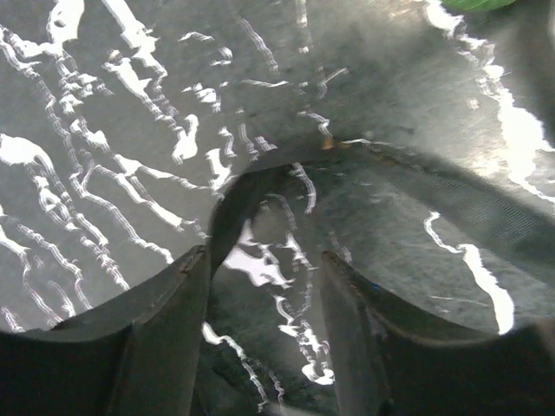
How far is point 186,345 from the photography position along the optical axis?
0.106 meters

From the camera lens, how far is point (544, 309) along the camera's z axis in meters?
0.160

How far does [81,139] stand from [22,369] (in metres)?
0.172

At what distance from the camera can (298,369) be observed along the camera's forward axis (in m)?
0.207

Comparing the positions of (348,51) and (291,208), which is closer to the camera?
(348,51)

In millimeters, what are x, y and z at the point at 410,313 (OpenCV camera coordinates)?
(30, 24, 84)

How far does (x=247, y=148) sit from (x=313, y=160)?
0.030 metres

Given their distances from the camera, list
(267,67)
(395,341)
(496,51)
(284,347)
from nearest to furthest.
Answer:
(395,341), (496,51), (267,67), (284,347)

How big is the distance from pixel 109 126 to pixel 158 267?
0.078 meters

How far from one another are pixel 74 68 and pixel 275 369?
0.187 metres

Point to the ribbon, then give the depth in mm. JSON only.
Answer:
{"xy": [241, 195], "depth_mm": 176}

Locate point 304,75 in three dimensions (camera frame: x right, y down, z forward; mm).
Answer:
(11, -52, 149)

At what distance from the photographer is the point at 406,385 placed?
0.184 ft

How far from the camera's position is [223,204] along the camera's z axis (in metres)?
0.180

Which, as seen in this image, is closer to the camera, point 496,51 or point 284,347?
point 496,51

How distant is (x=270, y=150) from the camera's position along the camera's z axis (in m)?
0.164

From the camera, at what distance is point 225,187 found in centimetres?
17.7

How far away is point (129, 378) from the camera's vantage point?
0.206 ft
